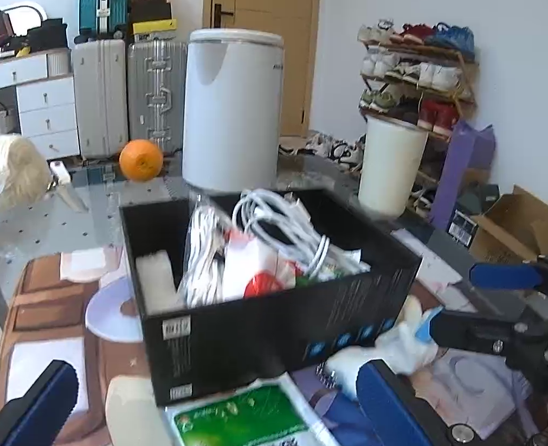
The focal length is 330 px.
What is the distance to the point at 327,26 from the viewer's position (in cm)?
233.4

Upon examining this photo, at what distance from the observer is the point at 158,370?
14.4cm

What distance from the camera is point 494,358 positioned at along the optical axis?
22.8cm

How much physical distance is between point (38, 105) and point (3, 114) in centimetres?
24.1

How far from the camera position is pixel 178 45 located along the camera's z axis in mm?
1655

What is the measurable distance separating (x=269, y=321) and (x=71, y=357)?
135mm

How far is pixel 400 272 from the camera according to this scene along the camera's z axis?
0.200 m

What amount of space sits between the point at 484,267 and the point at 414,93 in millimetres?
1717

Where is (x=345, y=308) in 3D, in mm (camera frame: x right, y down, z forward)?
(43, 49, 189)

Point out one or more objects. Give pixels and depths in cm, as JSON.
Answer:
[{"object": "black box", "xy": [275, 333], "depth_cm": 16.9}, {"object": "red-and-white packet", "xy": [253, 274], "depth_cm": 17.7}, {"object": "green-and-white packet", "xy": [253, 434], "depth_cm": 14.6}, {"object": "shoe rack", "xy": [416, 73], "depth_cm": 146.4}]

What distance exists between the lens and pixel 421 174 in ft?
5.269

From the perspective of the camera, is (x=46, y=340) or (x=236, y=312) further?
(x=46, y=340)

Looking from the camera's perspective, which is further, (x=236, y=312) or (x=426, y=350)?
(x=426, y=350)

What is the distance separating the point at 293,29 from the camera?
7.746 feet

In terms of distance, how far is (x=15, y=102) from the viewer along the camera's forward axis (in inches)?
55.74

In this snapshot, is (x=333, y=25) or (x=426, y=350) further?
(x=333, y=25)

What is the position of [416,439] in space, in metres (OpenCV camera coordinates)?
(0.039, 0.052, 0.066)

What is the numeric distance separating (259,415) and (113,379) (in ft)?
0.302
